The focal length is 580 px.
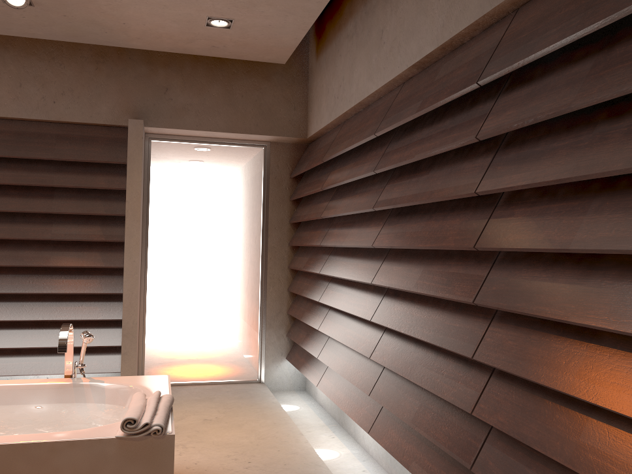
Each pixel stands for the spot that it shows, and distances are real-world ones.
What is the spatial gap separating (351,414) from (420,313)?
3.23ft

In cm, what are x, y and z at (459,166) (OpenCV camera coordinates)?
(56, -27, 225)

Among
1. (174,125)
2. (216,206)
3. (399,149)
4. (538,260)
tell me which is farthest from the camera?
(216,206)

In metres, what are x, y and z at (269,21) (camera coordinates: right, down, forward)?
(-0.28, -1.31, 3.51)

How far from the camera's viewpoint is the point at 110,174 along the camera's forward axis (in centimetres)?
422

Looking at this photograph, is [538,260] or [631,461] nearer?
[631,461]

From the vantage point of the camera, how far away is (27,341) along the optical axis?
4.03 metres

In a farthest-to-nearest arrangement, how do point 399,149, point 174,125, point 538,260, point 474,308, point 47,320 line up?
point 174,125, point 47,320, point 399,149, point 474,308, point 538,260

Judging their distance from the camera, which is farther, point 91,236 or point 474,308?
point 91,236

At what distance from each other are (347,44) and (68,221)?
7.62 feet

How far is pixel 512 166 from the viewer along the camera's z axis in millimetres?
1858

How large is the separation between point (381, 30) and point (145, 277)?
2.66 m

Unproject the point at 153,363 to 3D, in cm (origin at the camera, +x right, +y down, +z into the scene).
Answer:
(-129, 101, 458)

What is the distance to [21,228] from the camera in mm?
4036

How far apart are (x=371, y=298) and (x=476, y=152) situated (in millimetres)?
1162

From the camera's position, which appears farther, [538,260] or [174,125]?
[174,125]

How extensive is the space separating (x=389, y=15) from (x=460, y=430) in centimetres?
206

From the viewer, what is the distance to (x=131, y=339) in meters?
4.03

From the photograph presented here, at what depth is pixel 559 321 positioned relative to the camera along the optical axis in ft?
5.20

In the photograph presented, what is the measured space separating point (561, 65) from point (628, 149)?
45cm

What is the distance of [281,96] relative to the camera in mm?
4577

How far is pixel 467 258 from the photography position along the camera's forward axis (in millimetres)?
2200

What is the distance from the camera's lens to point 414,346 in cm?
260
